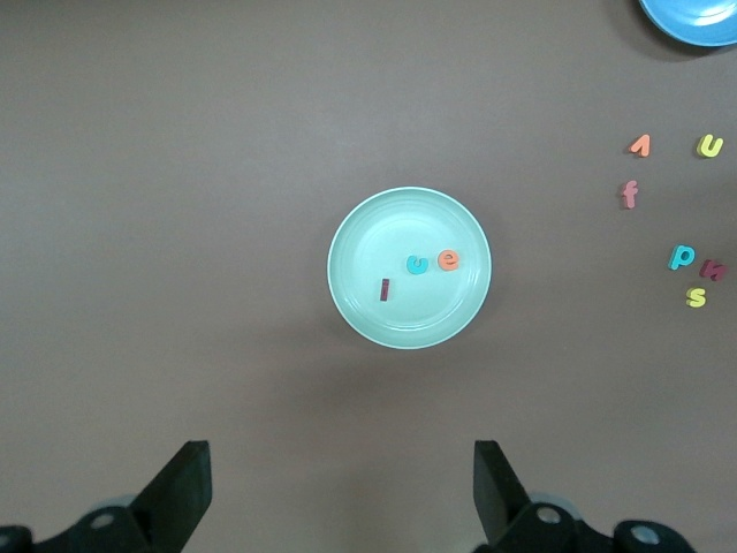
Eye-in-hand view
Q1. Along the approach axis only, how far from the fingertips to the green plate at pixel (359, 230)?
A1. 39 centimetres

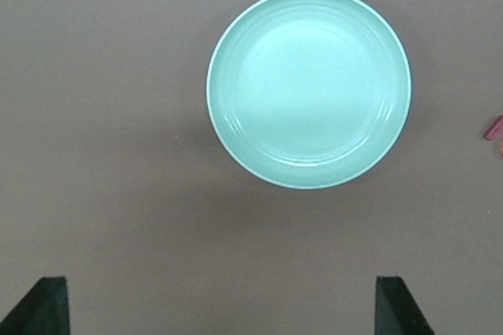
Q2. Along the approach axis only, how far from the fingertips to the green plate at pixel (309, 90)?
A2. 36 centimetres

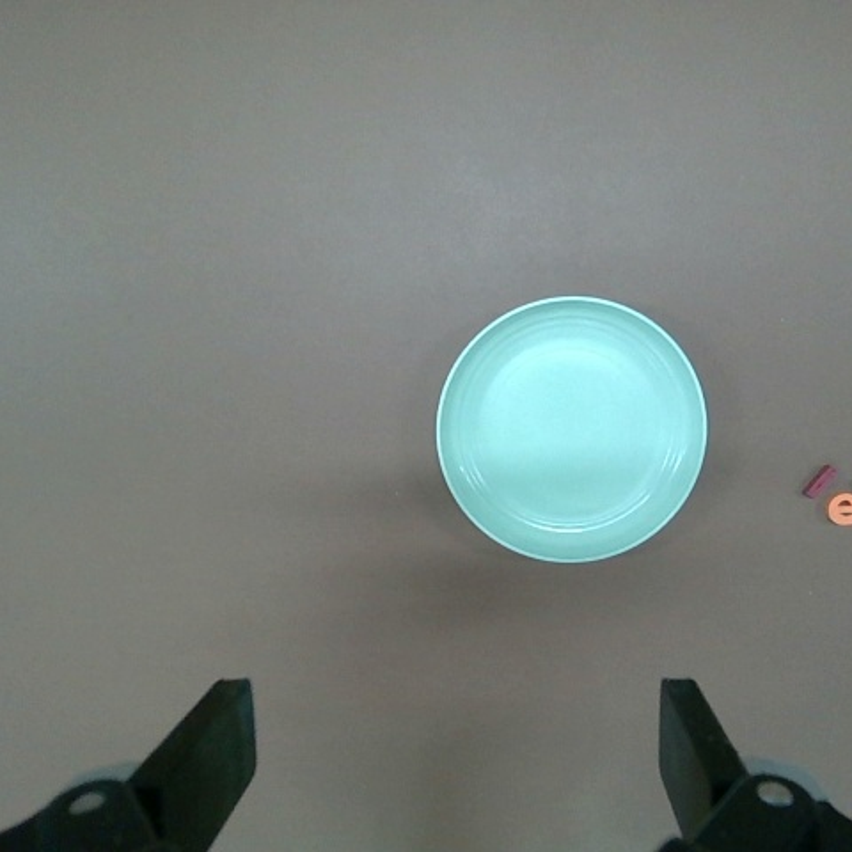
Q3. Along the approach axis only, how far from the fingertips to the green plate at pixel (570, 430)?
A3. 36 centimetres

